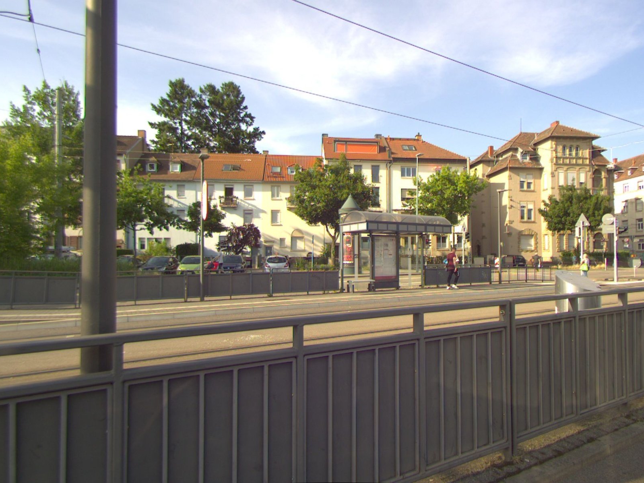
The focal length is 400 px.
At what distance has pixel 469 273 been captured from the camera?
62.2ft

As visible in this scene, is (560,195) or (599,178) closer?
(560,195)

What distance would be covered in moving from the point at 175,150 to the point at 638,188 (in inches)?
2895

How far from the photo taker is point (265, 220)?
48.4 metres

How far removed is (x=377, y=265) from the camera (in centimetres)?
1643

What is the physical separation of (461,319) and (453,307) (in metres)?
1.87

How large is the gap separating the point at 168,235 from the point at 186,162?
9.12m

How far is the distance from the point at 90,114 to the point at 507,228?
5488cm

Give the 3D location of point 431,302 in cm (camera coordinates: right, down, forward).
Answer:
(341, 181, 1212)

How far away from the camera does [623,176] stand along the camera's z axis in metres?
68.3

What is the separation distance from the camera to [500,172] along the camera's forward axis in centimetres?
5167

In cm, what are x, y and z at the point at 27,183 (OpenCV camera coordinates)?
(-1454, -276, 2037)

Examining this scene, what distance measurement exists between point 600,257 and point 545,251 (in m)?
11.8

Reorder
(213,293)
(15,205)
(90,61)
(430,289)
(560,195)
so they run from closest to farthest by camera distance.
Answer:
(90,61)
(213,293)
(430,289)
(15,205)
(560,195)

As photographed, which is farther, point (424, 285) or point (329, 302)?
point (424, 285)

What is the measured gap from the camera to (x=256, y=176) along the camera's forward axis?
158ft

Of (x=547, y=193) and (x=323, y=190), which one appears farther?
(x=547, y=193)

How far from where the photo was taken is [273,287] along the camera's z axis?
1422cm

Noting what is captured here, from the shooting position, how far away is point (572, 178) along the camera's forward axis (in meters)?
49.0

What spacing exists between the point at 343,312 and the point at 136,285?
21.1 ft

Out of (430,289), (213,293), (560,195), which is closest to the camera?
(213,293)

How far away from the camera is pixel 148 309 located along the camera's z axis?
9.91 m

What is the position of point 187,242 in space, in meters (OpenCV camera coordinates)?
(-14.07, 0.10, 42.40)
